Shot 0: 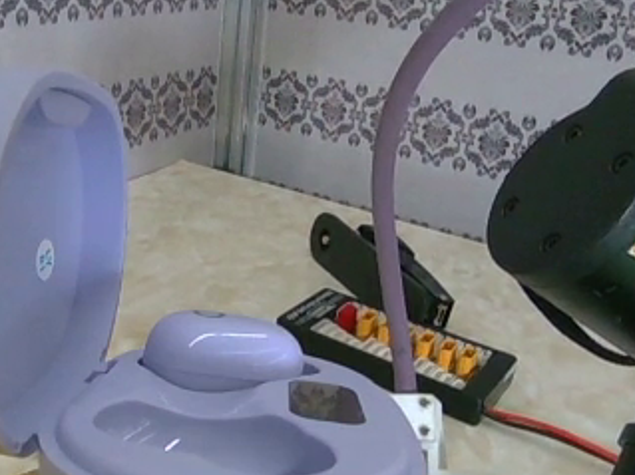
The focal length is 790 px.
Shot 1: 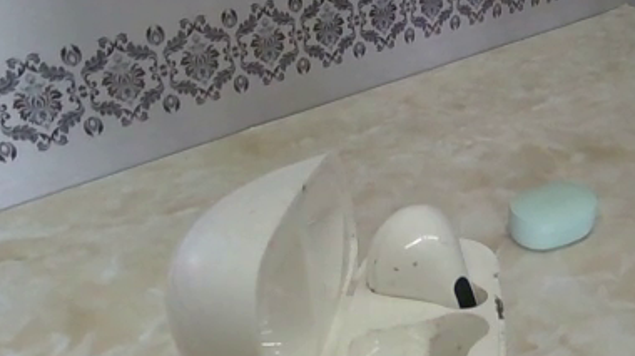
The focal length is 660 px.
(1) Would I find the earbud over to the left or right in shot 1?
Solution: right
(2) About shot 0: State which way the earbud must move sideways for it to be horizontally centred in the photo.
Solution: right
